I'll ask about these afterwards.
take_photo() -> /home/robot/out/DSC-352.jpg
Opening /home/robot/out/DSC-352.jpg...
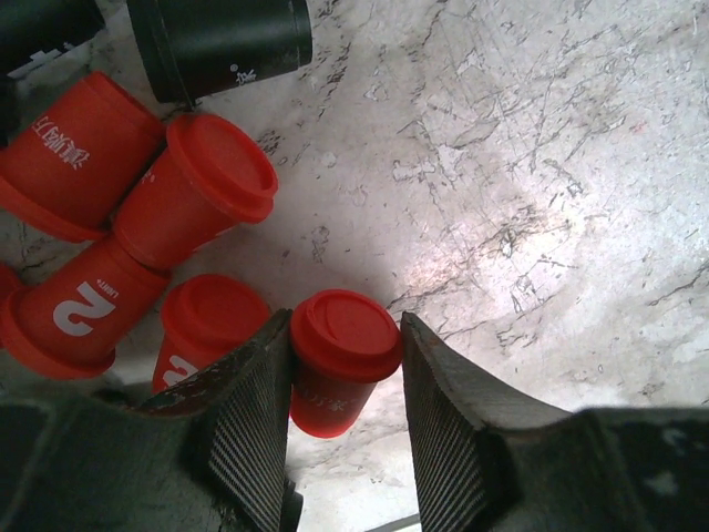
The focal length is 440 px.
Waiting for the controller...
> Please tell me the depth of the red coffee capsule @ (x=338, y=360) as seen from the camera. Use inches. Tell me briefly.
Close to 4.9 inches.
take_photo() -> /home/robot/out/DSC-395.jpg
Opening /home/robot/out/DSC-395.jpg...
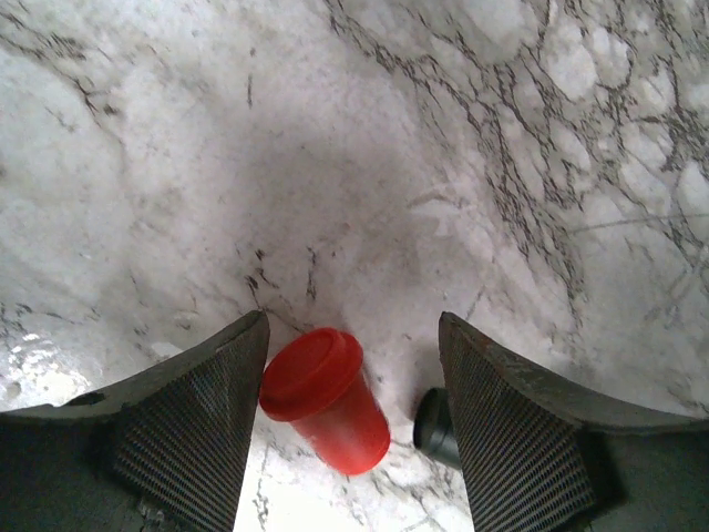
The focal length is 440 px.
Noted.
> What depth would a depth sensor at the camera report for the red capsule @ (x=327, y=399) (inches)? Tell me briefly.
Looks like 4.9 inches.
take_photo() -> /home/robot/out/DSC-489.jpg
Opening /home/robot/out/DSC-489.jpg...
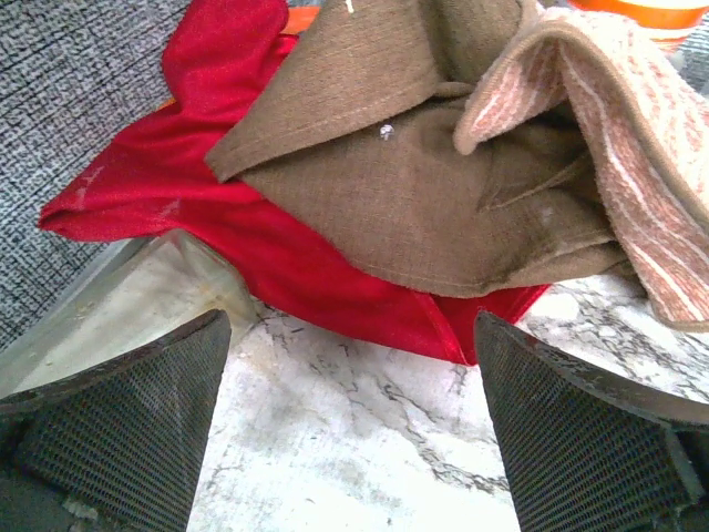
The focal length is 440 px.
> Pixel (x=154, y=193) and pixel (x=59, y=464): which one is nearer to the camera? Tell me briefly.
Pixel (x=59, y=464), I think.
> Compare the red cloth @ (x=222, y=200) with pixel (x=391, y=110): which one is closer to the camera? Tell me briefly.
Pixel (x=391, y=110), by the look of it.
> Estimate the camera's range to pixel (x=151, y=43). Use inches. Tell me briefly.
12.2 inches or so.
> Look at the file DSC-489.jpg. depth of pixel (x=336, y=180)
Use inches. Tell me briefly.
Roughly 9.5 inches.
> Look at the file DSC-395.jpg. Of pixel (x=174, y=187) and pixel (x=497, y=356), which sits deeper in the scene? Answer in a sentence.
The farther one is pixel (x=174, y=187).
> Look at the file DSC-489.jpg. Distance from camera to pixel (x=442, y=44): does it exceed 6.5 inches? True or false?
true
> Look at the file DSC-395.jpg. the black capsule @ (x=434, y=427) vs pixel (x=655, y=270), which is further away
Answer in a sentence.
Pixel (x=655, y=270) is the more distant one.
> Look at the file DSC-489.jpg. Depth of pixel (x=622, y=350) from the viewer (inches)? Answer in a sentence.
It's roughly 9.5 inches from the lens.
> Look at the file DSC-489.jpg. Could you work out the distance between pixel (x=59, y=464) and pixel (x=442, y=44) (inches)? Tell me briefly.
About 10.0 inches, straight-line.
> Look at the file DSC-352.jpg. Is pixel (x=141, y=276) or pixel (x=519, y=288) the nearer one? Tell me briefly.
Closer: pixel (x=141, y=276)
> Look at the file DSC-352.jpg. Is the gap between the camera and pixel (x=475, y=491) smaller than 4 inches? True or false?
true
